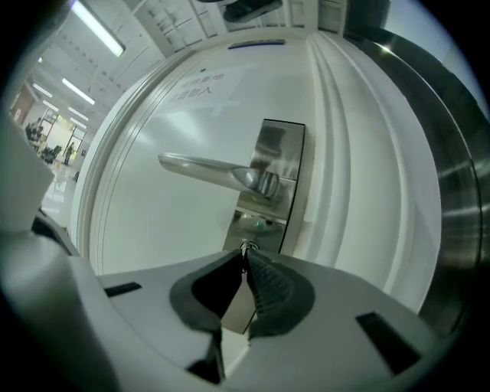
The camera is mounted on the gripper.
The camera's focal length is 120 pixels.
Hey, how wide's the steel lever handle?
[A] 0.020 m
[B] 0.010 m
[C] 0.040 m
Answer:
[A] 0.020 m
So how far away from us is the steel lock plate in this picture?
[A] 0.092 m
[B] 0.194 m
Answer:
[A] 0.092 m
